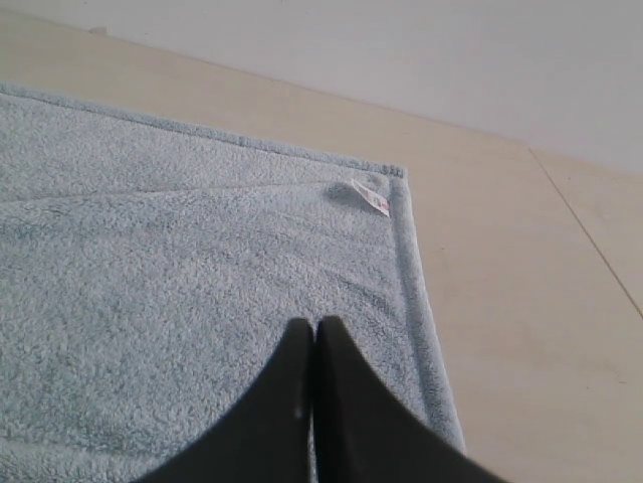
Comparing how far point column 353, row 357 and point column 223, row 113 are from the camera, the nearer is point column 353, row 357.
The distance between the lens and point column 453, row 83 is 641 mm.
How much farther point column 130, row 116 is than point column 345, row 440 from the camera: 416 mm.
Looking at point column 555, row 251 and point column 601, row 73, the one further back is point column 601, row 73.
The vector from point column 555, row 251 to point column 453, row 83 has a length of 258 mm.
